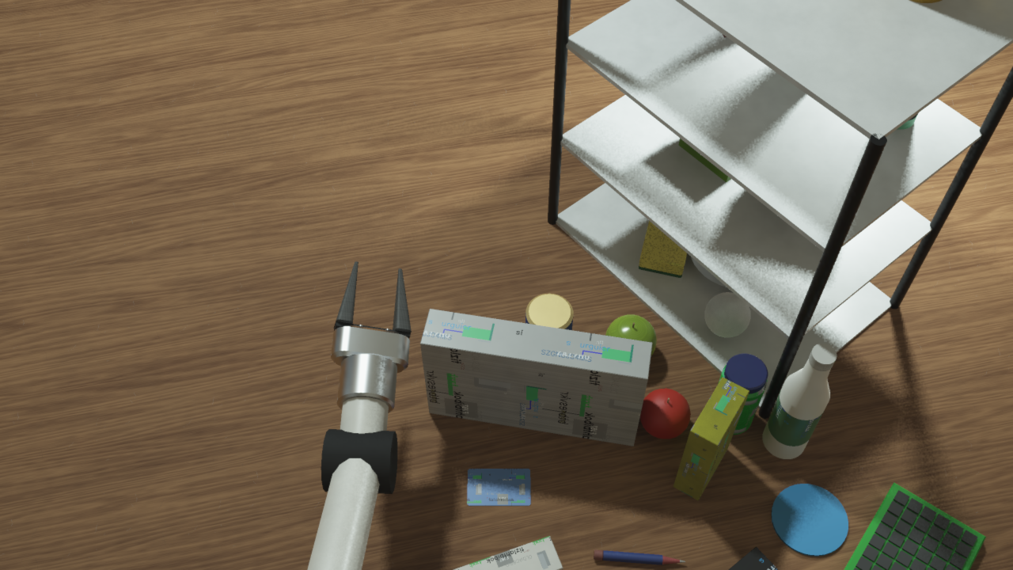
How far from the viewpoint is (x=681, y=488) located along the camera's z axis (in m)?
1.42

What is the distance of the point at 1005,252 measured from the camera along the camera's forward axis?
1664mm

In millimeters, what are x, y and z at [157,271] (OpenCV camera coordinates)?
(-546, -22, 1647)

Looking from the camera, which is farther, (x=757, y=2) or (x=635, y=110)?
(x=635, y=110)

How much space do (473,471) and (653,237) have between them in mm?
466

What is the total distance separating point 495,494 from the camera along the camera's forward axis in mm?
1430

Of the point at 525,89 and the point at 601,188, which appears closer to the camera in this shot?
the point at 601,188

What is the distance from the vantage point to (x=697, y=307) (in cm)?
159.7

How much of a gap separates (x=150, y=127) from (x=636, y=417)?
100.0cm

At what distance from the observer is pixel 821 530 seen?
139.6 cm

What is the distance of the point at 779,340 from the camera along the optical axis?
1.56m

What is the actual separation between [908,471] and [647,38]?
2.262 feet

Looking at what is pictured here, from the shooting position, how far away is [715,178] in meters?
1.50

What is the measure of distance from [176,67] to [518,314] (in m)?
0.82

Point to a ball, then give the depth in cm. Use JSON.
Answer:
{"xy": [727, 315], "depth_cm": 151.7}

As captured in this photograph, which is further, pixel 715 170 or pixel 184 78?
pixel 184 78

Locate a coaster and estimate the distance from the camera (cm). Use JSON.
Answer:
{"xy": [810, 519], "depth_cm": 140.5}

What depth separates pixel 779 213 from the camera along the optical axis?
122.5 centimetres

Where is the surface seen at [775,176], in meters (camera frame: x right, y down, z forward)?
(0.320, -0.130, 1.256)
